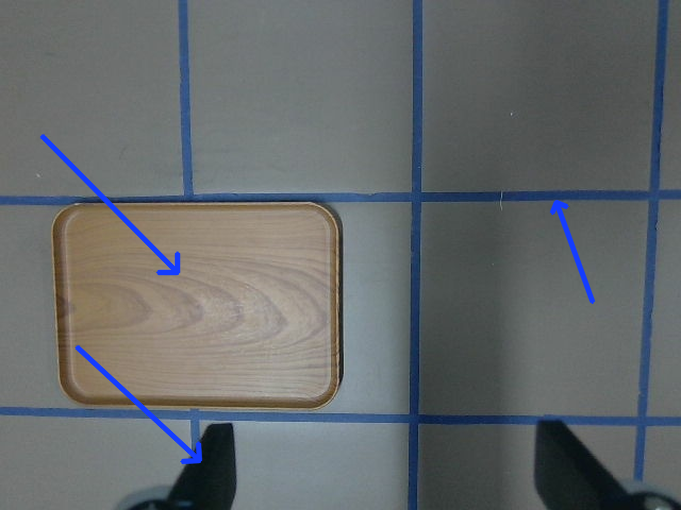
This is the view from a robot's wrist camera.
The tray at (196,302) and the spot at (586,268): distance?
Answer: Estimated: 16.4 in.
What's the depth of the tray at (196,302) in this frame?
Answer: Somewhere near 21.0 in.
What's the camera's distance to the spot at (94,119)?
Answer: That's 20.7 in.
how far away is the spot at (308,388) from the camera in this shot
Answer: Maybe 21.1 in.
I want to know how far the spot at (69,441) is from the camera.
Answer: Depth: 22.0 in.
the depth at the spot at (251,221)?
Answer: Looks like 20.6 in.
